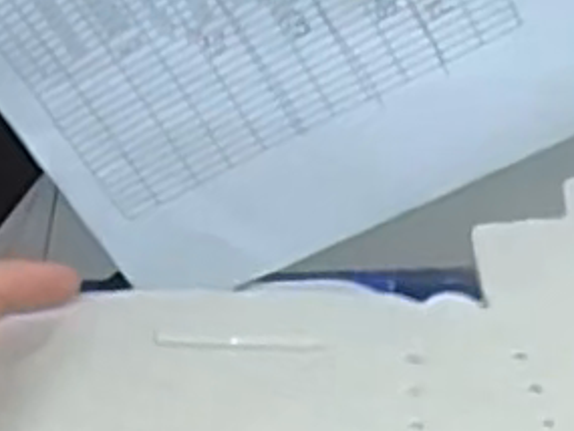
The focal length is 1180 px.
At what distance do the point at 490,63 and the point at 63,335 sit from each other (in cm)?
27.1

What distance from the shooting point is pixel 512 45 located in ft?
1.749

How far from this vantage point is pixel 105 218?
0.568 m

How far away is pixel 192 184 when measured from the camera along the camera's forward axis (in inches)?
22.18

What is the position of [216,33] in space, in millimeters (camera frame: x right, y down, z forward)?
(-31, -81, 523)

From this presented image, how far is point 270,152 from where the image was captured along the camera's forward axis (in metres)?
0.558

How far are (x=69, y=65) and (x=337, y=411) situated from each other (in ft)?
0.858

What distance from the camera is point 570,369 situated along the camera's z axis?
32.9cm

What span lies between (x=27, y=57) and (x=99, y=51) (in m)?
0.033

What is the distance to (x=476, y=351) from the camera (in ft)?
1.100

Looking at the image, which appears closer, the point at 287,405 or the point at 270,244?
the point at 287,405

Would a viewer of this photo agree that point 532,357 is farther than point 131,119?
No

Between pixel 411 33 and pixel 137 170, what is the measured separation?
140 millimetres

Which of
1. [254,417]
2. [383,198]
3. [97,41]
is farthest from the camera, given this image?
[383,198]

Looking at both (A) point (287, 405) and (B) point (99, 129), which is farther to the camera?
(B) point (99, 129)

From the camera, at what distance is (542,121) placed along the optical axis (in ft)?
1.828

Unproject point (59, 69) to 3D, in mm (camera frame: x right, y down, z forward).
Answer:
(-102, -66, 522)

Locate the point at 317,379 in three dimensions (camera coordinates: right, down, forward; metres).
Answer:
(0.008, 0.044, 0.327)

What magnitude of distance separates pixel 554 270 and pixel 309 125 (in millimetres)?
210

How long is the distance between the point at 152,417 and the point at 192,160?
254mm

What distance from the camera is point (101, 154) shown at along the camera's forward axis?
54.9 cm

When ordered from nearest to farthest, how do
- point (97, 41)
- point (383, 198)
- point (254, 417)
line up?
point (254, 417) < point (97, 41) < point (383, 198)

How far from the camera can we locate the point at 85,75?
0.526m
